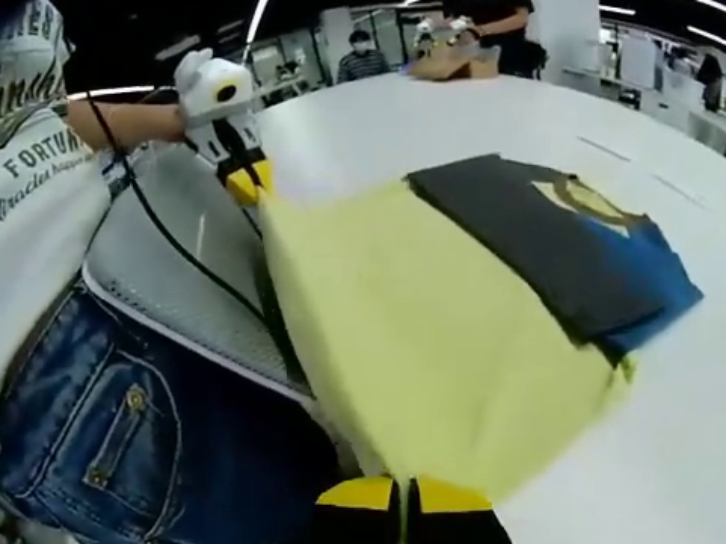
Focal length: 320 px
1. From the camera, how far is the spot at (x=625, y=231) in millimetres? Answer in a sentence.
Looking through the camera, the spot at (x=625, y=231) is about 248 millimeters away.
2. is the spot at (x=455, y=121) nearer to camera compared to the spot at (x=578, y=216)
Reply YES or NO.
NO
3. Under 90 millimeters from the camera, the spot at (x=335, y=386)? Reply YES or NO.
NO
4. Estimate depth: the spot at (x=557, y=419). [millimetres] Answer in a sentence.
The range from the camera to the spot at (x=557, y=419) is 145 millimeters.
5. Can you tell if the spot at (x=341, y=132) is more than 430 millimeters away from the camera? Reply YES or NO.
YES
